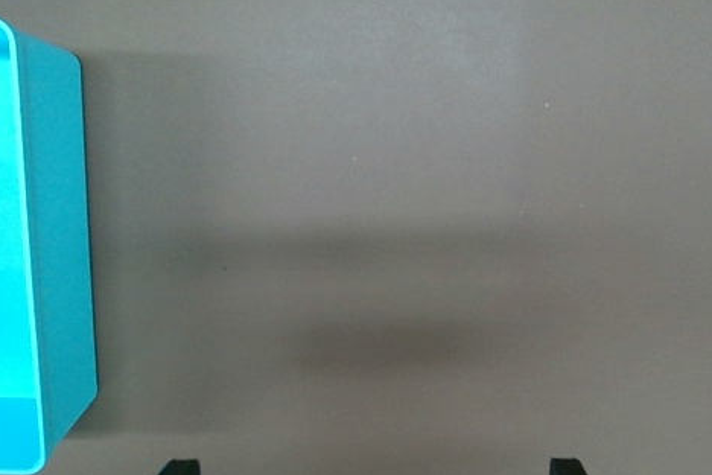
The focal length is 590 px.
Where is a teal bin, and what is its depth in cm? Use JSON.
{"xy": [8, 329], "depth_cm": 51.1}
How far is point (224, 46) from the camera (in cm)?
46.7
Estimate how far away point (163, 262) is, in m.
0.502
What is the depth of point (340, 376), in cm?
53.2
